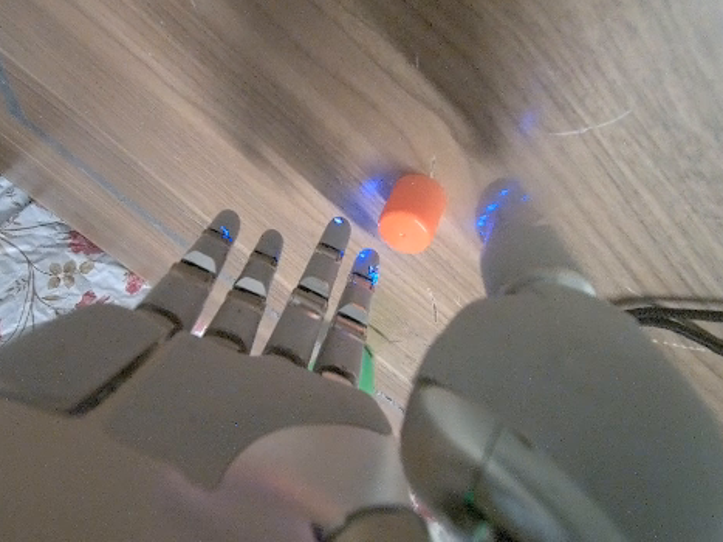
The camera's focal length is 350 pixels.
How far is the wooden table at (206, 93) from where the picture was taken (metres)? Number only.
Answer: 0.190
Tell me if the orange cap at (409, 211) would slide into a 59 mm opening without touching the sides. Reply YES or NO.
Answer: YES.
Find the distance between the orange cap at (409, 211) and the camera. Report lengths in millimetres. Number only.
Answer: 151
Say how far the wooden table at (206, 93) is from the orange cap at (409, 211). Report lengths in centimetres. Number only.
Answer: 12.7
